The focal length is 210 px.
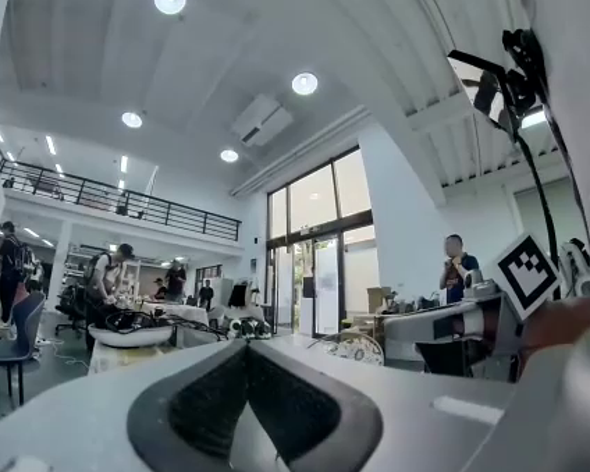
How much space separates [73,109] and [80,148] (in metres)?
1.219

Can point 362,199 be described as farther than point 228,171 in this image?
No

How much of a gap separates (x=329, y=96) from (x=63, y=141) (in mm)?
7653

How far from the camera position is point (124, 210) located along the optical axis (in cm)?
458.2

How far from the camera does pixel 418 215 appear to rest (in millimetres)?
3552

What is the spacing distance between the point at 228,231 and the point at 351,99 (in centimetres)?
524.4

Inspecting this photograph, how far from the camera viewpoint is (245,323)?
4.294 meters

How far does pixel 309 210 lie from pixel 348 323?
3.073 metres

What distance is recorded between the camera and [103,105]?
3.734 m

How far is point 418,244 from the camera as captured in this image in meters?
3.463

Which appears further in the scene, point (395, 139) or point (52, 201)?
point (52, 201)

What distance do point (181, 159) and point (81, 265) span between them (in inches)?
171.96

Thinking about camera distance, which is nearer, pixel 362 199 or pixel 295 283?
pixel 362 199

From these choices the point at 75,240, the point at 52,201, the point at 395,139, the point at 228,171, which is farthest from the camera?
the point at 228,171

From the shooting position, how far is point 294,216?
20.061 feet

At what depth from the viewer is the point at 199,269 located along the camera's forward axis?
6.862 m

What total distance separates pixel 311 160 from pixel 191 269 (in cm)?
531.5

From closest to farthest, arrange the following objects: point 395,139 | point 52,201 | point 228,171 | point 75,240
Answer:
1. point 395,139
2. point 52,201
3. point 75,240
4. point 228,171

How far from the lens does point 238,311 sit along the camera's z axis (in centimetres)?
518.6

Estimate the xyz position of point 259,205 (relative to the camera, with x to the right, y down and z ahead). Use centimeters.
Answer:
(-115.5, -102.9, 686.2)

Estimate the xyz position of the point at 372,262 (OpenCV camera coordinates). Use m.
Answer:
(1.598, 0.536, 4.359)

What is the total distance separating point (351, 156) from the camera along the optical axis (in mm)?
5184

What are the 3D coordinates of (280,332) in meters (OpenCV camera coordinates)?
(-0.291, 2.393, 4.980)
